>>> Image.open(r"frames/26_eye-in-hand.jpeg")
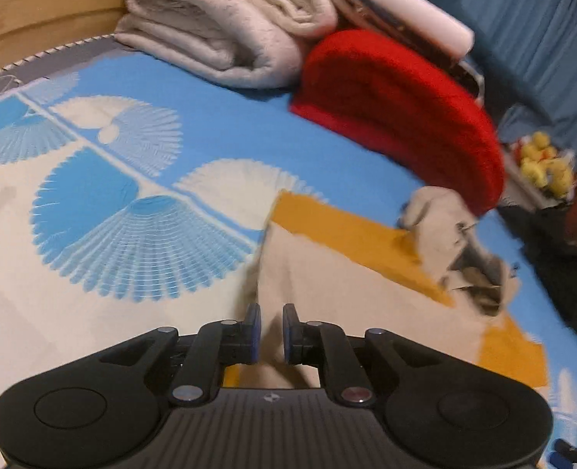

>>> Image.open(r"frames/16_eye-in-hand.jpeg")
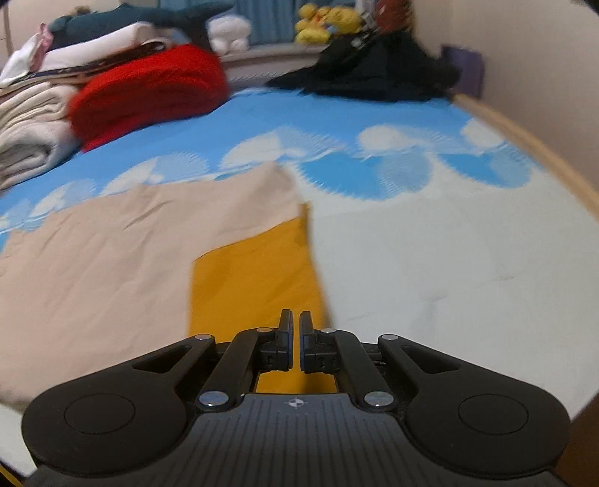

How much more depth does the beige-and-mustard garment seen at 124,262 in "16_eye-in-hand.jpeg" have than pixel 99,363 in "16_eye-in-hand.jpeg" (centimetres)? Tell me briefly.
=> It's 9.2 cm deeper.
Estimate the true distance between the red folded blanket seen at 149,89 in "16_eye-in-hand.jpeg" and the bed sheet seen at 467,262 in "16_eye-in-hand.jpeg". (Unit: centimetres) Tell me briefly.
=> Approximately 92.6 cm.
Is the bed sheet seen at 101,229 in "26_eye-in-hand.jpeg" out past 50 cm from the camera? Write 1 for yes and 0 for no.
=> 0
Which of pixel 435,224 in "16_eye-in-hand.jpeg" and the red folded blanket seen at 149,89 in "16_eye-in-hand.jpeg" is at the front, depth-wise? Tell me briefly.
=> Pixel 435,224 in "16_eye-in-hand.jpeg" is nearer.
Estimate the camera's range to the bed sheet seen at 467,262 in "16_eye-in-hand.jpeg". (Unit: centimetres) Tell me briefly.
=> I'd estimate 30.4 cm.
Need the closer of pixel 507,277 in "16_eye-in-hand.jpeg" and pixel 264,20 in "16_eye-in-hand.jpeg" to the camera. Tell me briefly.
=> Closer: pixel 507,277 in "16_eye-in-hand.jpeg"
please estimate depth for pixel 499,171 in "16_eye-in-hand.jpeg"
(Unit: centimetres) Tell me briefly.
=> The camera is 45.3 cm from pixel 499,171 in "16_eye-in-hand.jpeg".
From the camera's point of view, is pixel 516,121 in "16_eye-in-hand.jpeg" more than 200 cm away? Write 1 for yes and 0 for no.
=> 0
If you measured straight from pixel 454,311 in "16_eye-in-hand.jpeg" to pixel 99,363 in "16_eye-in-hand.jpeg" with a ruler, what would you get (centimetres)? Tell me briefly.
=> It's about 37.9 cm.
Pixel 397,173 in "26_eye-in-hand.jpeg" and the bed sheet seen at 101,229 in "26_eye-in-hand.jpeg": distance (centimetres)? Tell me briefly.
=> Straight line: 57.4 cm.
